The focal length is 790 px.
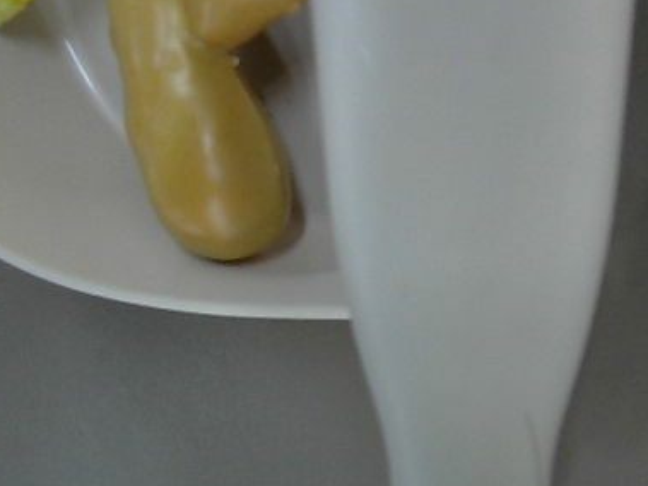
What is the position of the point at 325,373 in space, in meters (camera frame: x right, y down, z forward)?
(0.000, 0.037, 0.225)

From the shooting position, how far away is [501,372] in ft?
0.38

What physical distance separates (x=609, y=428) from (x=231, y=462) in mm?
125

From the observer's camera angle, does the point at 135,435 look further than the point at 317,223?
Yes

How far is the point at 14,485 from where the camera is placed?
33.0 cm

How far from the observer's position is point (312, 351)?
226mm

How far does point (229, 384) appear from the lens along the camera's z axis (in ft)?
0.81

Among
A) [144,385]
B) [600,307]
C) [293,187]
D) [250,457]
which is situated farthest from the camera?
[144,385]

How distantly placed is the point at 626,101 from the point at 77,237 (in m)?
0.14

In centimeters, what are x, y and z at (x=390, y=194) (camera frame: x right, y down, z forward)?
(1.0, -0.7, 11.7)

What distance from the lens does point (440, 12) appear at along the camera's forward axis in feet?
0.36

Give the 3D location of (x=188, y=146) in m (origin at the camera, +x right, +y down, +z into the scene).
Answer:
(-0.031, -0.022, 0.187)

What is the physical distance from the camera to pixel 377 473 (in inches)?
8.78

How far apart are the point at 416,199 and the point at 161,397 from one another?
0.18 meters

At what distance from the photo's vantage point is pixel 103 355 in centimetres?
27.8

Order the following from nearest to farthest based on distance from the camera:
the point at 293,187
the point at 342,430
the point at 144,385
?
the point at 293,187 → the point at 342,430 → the point at 144,385

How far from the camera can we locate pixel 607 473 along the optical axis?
0.18 meters

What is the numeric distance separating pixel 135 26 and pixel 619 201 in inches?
4.56

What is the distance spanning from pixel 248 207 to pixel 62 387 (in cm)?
14.7

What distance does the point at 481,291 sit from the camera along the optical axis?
0.377 ft

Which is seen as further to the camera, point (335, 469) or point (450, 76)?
point (335, 469)

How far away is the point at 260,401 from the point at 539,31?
159 mm

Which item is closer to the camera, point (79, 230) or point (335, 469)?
point (79, 230)
